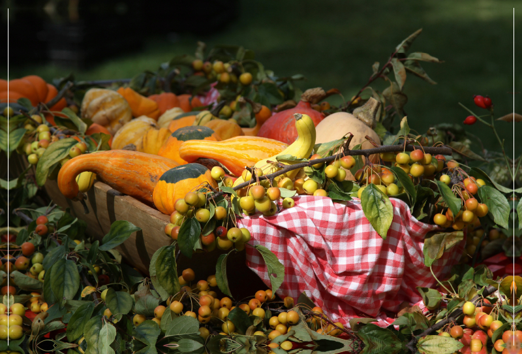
what is distance between pixel x=297, y=266 and the ornamental gourd located at x=116, y=172
Tell me briefly. About 0.306 meters.
what is distance of the bare twig located at x=335, y=157 to the camera
Tell me briefly. I'd say 0.929 meters.
Guess how far pixel x=297, y=266 is from the lens. Tell me briefly. It's 0.944 meters away.
what depth is the orange pumpkin located at x=180, y=185 at
Tell me briefly. Approximately 0.959 meters.
depth of the red and white checkered cloth
Tell me briefly. Looks like 0.924 meters.
please estimate depth for the ornamental gourd located at x=116, y=172
Tell me briefly. I'd estimate 1.033 meters.
In the actual world, the green leaf located at x=377, y=209 is how far from the orange pumpkin located at x=180, y=185? Tell me briefly. Roughly 0.270 meters.
Give the depth of the curved yellow gourd located at x=293, y=149 relative to the camera. Tell me briefly. Looks like 0.983 meters.
